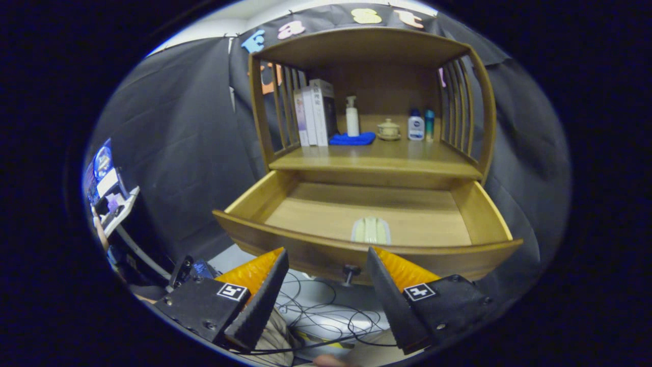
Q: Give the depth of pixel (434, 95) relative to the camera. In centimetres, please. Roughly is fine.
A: 43
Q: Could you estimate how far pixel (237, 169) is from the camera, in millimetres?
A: 1082
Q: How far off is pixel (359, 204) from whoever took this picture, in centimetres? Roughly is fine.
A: 42
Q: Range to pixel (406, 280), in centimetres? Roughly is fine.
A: 8
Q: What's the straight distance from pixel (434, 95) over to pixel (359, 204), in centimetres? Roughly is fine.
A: 56
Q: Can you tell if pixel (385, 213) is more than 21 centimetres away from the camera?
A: Yes
